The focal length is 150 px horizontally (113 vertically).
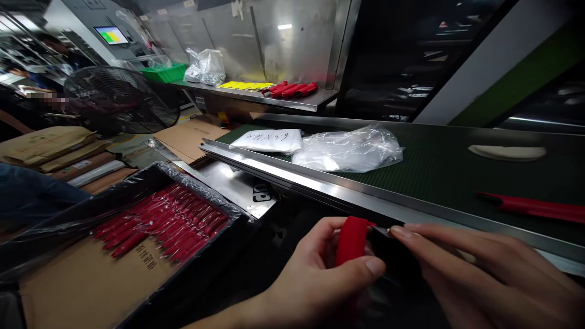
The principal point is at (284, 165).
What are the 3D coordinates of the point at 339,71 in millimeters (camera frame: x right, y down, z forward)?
(163, -369, 429)

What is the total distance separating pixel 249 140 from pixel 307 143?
0.196m

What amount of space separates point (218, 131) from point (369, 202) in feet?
3.096

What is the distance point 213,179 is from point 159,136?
25.51 inches

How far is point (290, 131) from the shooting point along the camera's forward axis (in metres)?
0.524

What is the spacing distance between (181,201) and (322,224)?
641 mm

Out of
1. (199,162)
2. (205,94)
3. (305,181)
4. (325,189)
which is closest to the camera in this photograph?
(325,189)

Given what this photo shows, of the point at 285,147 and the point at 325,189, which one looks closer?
the point at 325,189

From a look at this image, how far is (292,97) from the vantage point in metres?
0.459

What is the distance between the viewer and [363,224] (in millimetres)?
137

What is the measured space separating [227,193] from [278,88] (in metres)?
0.594

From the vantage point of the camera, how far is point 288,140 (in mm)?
479

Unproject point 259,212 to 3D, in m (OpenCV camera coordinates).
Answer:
(-0.096, 0.247, 0.567)

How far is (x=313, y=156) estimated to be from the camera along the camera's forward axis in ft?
1.322

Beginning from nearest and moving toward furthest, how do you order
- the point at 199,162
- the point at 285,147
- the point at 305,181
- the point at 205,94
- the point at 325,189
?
1. the point at 325,189
2. the point at 305,181
3. the point at 285,147
4. the point at 199,162
5. the point at 205,94

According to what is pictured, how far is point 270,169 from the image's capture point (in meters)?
0.415

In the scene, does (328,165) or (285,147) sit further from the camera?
(285,147)

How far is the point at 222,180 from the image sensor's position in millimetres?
714

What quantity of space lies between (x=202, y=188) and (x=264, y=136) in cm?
30.7

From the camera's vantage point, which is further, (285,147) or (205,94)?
(205,94)

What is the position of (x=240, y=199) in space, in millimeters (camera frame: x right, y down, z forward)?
(-184, 192, 623)

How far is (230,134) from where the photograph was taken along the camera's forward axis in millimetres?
697

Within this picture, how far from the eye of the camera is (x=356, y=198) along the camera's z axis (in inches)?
11.27
